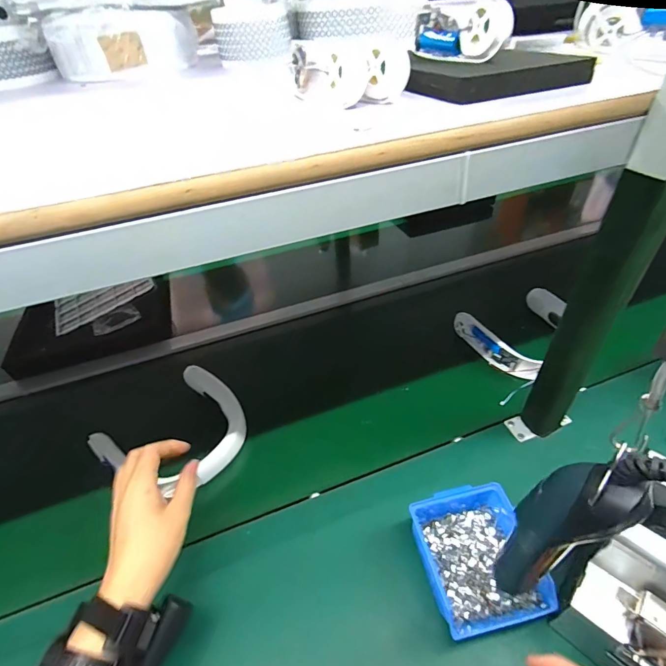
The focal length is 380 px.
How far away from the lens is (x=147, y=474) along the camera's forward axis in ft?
1.365

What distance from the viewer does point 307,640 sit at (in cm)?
42.4

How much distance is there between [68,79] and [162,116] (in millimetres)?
155

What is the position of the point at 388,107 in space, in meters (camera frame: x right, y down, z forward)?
(0.054, -0.221, 0.377)

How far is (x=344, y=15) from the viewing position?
64.4 centimetres

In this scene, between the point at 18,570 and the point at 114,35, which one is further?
the point at 114,35

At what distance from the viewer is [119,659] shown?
0.333 meters

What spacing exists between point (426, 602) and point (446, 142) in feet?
1.580

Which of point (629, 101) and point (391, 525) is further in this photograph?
point (391, 525)

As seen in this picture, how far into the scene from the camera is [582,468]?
8.64 inches

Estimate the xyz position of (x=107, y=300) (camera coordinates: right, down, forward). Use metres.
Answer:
(-0.538, -0.077, 0.924)

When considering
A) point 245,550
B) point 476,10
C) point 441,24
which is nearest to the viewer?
point 476,10

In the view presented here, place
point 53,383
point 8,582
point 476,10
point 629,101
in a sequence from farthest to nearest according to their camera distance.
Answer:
1. point 53,383
2. point 8,582
3. point 476,10
4. point 629,101

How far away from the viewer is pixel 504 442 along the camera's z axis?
60.0 centimetres

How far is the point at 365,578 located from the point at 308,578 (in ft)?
0.227

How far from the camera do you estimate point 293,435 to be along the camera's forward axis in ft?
2.100

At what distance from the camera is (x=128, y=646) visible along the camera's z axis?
1.125 ft

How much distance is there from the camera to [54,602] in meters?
0.497

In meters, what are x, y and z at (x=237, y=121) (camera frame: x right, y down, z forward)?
(-0.194, -0.434, 0.789)

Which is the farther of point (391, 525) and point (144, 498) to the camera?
point (391, 525)

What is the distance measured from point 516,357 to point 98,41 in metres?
0.901

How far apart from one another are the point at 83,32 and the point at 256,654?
93.2cm

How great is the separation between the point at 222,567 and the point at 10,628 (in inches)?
10.74
